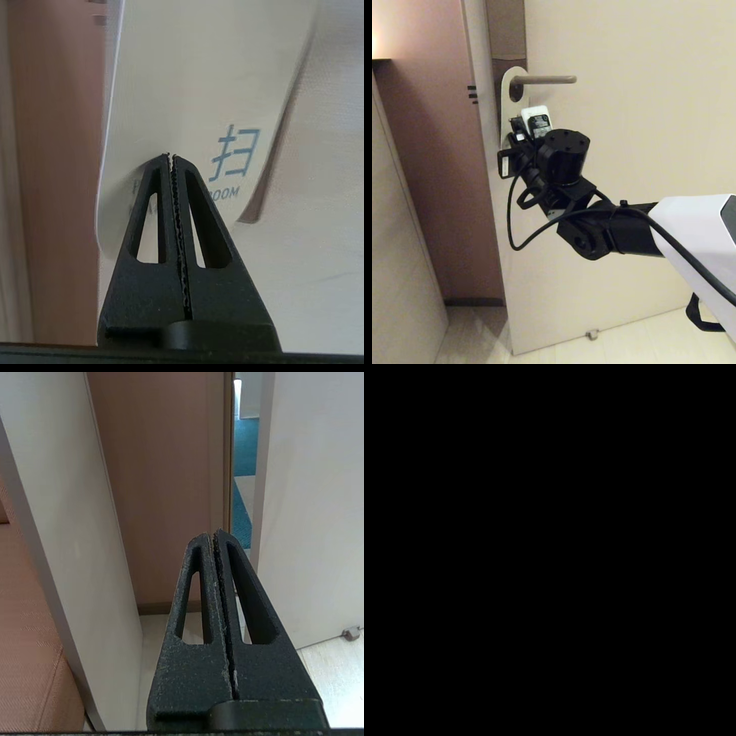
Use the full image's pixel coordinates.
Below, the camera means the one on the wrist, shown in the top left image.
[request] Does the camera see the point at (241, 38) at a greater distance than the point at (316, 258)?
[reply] No
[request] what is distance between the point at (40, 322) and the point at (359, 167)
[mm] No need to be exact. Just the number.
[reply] 793
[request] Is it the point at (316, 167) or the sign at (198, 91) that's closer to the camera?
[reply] sign at (198, 91)
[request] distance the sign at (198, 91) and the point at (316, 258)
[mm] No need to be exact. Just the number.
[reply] 129
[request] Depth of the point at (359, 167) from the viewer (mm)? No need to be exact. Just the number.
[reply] 179
